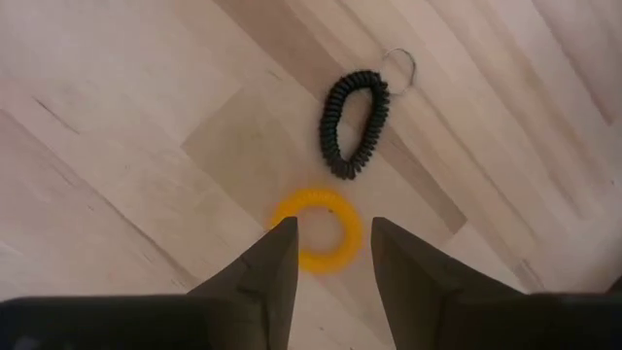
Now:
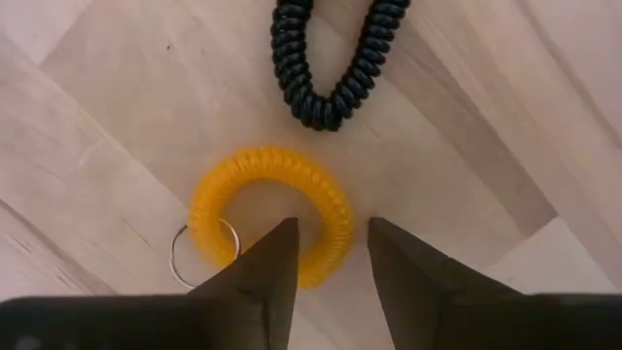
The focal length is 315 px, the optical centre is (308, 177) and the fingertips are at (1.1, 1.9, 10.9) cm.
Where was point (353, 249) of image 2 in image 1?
[361, 244]
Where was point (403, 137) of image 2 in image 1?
[387, 182]
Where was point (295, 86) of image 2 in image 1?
[335, 155]
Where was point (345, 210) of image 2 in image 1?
[357, 222]
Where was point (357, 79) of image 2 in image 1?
[363, 152]
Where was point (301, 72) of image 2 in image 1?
[336, 149]
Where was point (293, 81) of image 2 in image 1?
[333, 153]
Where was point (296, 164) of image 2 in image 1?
[330, 198]
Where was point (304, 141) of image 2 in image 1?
[335, 186]
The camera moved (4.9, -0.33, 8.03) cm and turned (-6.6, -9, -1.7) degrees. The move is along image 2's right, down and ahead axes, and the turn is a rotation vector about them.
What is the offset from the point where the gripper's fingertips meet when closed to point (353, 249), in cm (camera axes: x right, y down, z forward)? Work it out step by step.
In image 1: (361, 244)
Lens distortion: small
Without the rotation = (361, 244) rotated by (6.6, 9, 1.7) degrees = (411, 211)
Shift in x = 411 − 353 = 58 px
Pixels from centre = 411 − 308 = 103 px
Depth = (focal length × move right − pixels from centre × move ahead) ÷ shift = (315 × 4.9 − 103 × 8.03) ÷ 58 = (1543.5 − 827.09) ÷ 58 = 716.41 ÷ 58 = 12.4 cm
Right of the camera = (x − centre x) × depth ÷ focal length = (353 − 308) × 12.4 ÷ 315 = 1.8 cm
Down from the camera = (y − centre y) × depth ÷ focal length = (249 − 177) × 12.4 ÷ 315 = 2.8 cm
From the fingertips = (right, down, depth) − fingertips = (1.8, 2.8, 12.4) − (1.1, 1.9, 10.9) = (0.7, 0.9, 1.5) cm
Between the fingers? maybe
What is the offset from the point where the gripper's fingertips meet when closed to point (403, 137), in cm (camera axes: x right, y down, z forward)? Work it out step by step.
In image 1: (387, 182)
Lens distortion: small
Without the rotation = (387, 182) rotated by (6.6, 9, 1.7) degrees = (443, 148)
Shift in x = 443 − 403 = 40 px
Pixels from centre = 443 − 308 = 135 px
Depth = (focal length × move right − pixels from centre × move ahead) ÷ shift = (315 × 4.9 − 135 × 8.03) ÷ 40 = (1543.5 − 1084.05) ÷ 40 = 459.45 ÷ 40 = 11.5 cm
Right of the camera = (x − centre x) × depth ÷ focal length = (403 − 308) × 11.5 ÷ 315 = 3.5 cm
Down from the camera = (y − centre y) × depth ÷ focal length = (137 − 177) × 11.5 ÷ 315 = -1.5 cm
From the fingertips = (right, down, depth) − fingertips = (3.5, -1.5, 11.5) − (1.1, 1.9, 10.9) = (2.4, -3.4, 0.6) cm
Between the fingers? no
